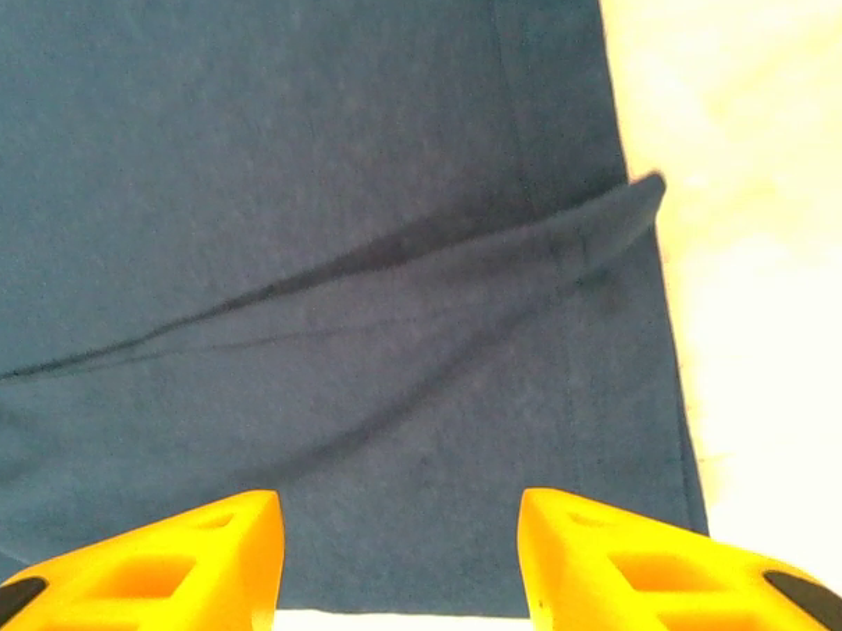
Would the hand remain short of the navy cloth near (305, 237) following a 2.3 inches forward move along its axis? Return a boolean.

true

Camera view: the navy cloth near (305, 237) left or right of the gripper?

Going by the photo, left.

